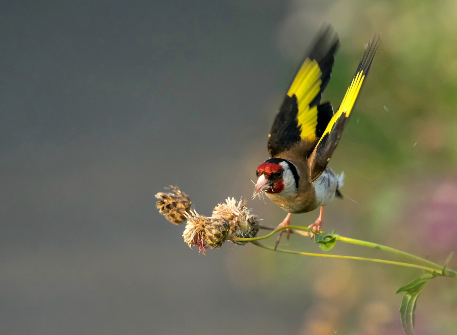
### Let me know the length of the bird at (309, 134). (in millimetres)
151

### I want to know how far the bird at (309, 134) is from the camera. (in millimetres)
453

